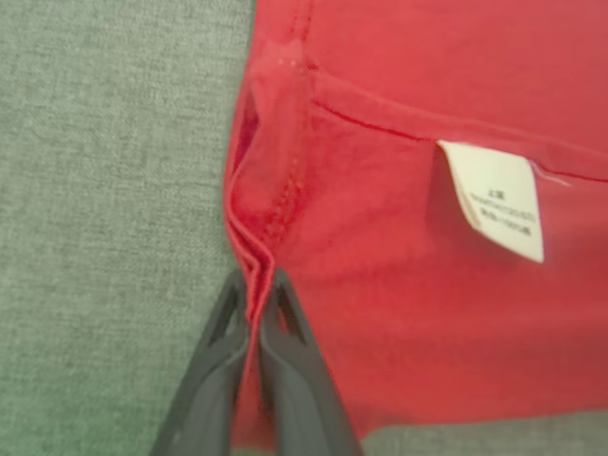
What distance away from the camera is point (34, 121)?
105 mm

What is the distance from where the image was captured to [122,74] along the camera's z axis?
117 millimetres

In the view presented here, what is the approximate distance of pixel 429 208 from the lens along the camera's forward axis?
12.7cm

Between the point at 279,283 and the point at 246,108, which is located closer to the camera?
the point at 279,283

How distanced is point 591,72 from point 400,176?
0.339 ft

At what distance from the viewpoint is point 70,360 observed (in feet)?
0.282

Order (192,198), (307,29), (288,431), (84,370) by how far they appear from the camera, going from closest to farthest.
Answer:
(288,431)
(84,370)
(192,198)
(307,29)

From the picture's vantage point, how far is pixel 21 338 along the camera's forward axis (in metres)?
0.085

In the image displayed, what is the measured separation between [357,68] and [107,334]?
11.3cm

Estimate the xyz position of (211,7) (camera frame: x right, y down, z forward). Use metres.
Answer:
(-0.030, -0.070, 0.136)

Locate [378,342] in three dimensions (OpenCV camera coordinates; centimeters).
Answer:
(1.9, 2.9, 10.7)

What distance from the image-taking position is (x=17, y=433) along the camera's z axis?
78 millimetres

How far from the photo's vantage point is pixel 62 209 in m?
0.098

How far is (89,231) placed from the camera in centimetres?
9.7

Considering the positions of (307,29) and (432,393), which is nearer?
(432,393)

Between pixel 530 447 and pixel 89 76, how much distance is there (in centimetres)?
15.5

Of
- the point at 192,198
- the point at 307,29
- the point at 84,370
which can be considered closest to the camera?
the point at 84,370

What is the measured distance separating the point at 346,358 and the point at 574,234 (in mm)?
84

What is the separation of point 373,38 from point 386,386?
0.115 meters

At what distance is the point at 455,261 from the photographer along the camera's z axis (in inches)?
4.82

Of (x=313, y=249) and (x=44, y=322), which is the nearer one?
(x=44, y=322)

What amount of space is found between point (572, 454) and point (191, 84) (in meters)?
0.144

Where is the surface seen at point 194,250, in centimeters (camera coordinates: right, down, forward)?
(-2.7, 0.6, 10.3)
